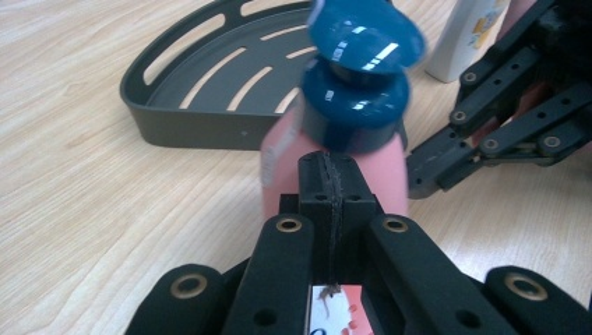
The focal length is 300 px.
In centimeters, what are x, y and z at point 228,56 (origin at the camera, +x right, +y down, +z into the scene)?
(-6.8, -11.2, 30.4)

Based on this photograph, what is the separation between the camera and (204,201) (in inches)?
8.39

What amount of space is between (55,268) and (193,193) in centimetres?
9.1

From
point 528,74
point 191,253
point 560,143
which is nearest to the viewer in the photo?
point 560,143

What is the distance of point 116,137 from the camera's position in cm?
24.0

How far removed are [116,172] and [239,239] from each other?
0.11 metres

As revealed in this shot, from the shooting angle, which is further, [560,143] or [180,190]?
[180,190]

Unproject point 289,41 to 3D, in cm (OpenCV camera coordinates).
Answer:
(-0.7, -13.5, 32.3)

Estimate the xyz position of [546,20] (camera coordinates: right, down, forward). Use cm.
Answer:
(12.0, -7.1, 14.5)

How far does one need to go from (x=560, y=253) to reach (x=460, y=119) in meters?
0.14

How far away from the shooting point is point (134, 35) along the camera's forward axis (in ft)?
1.04

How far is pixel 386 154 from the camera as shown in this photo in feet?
0.44

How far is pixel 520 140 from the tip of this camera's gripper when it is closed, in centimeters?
9.8

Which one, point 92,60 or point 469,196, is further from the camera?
point 92,60

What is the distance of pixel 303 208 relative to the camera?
8.0 centimetres

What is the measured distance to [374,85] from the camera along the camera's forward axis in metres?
0.11

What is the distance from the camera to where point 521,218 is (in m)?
0.22

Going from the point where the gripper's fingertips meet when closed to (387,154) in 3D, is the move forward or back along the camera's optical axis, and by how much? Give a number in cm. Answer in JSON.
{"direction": "forward", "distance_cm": 2.2}

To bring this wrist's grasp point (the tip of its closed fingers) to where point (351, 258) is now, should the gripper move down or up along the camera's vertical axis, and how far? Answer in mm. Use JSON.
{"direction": "down", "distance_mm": 17}

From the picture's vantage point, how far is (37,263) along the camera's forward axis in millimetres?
183

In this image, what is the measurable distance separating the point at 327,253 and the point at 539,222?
0.715 ft

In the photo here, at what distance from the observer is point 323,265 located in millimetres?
82

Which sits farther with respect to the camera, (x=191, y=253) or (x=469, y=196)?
(x=469, y=196)

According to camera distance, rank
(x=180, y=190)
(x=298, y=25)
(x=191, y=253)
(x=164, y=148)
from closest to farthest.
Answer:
1. (x=191, y=253)
2. (x=180, y=190)
3. (x=164, y=148)
4. (x=298, y=25)

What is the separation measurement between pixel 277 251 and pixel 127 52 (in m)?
0.32

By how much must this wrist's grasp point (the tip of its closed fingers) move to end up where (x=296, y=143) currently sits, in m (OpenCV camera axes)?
(-0.009, -0.017, 0.009)

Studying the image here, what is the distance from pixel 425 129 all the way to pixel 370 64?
182 millimetres
